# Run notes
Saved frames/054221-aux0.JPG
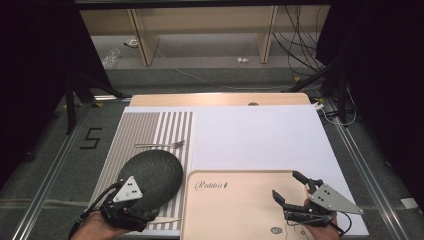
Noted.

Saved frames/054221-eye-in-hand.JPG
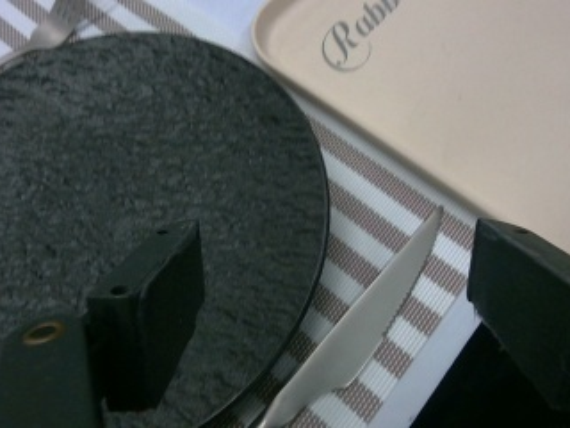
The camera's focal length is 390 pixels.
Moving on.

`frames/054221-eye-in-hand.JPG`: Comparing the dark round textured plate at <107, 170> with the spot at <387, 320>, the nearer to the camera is the spot at <387, 320>.
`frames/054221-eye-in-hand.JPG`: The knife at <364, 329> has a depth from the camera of 17 centimetres.
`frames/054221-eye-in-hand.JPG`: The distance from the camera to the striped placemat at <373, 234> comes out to 19 centimetres.
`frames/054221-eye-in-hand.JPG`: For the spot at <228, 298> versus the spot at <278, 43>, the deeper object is the spot at <278, 43>.
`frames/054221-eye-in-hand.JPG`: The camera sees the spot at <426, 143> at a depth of 20 centimetres.
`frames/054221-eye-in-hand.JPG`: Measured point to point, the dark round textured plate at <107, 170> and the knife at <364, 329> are 15 centimetres apart.
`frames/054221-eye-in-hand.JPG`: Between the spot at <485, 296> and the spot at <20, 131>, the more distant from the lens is the spot at <20, 131>.
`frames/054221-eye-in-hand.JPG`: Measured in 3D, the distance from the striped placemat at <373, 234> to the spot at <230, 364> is 9 centimetres.
